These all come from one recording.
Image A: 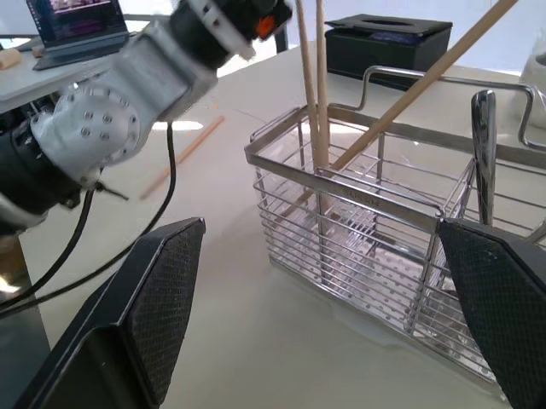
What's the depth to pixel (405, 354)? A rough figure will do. 0.26 m
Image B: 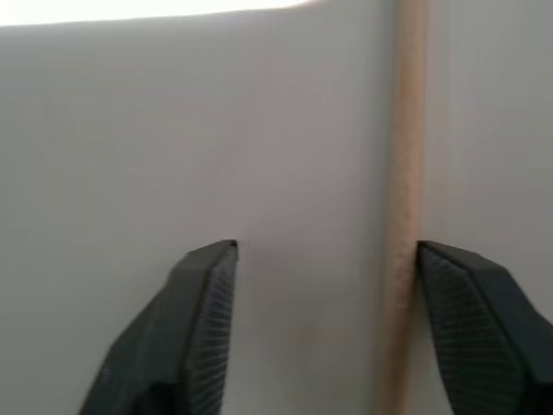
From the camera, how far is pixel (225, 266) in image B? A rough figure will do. 0.09 m
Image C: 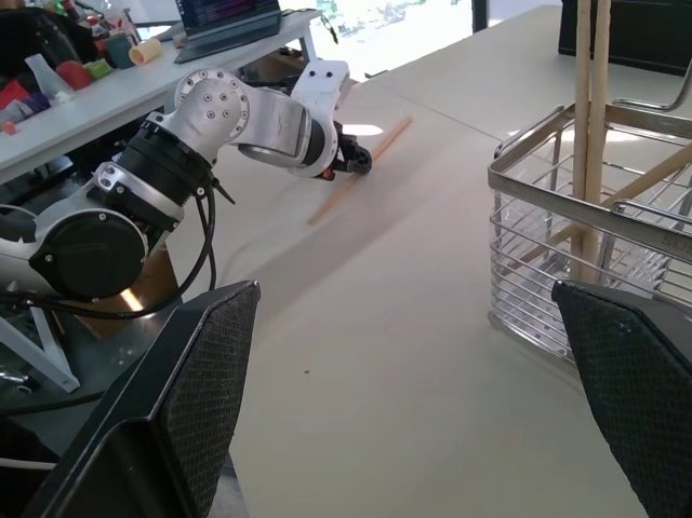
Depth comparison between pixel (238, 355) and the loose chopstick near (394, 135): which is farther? the loose chopstick near (394, 135)
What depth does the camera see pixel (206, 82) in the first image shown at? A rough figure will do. 0.24 m
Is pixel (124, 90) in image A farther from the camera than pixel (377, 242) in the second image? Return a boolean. true
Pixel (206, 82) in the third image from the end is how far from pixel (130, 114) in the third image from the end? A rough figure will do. 0.06 m
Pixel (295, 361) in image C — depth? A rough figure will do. 0.33 m
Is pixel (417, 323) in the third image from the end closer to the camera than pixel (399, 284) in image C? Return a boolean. true
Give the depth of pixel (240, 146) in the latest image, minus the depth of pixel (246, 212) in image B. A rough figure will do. 0.25 m
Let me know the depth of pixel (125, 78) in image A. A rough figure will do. 0.22 m
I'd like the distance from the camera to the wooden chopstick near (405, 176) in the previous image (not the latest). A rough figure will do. 0.10 m
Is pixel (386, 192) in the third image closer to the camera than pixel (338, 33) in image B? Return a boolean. false
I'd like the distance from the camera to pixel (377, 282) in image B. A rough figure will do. 0.10 m
